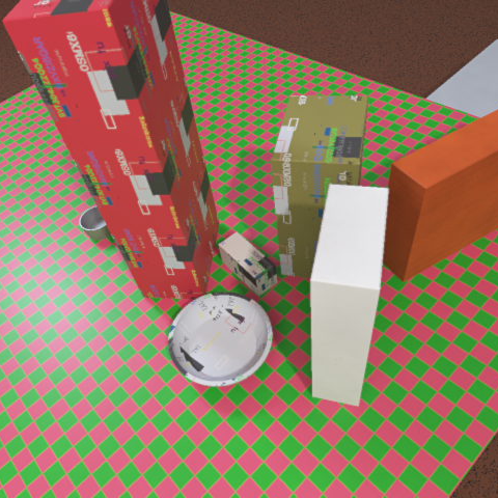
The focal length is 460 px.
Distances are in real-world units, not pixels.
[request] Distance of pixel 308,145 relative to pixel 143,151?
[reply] Roughly 11.4 cm
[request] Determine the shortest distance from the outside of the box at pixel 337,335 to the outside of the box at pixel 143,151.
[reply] Roughly 10.6 cm
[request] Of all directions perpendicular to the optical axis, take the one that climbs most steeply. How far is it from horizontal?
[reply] Roughly 40°
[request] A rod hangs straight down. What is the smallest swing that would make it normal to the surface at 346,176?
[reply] Roughly 90°
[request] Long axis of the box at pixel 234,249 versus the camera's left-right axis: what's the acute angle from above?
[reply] Roughly 51°
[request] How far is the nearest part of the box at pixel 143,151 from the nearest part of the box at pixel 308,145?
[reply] Roughly 6.7 cm
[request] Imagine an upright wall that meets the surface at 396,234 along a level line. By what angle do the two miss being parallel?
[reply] Roughly 0°
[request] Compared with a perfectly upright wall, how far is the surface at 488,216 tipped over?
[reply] Roughly 0°
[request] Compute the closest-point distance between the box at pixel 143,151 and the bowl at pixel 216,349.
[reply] Roughly 1.0 cm
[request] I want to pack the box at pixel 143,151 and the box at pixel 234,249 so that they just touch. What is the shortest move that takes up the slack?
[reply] Roughly 1.0 cm
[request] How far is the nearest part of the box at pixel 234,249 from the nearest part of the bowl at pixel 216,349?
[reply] Roughly 1.5 cm
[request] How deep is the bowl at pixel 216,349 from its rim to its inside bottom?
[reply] Roughly 1.6 cm
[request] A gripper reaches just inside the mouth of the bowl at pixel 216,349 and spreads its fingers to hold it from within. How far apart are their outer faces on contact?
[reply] Roughly 7.6 cm
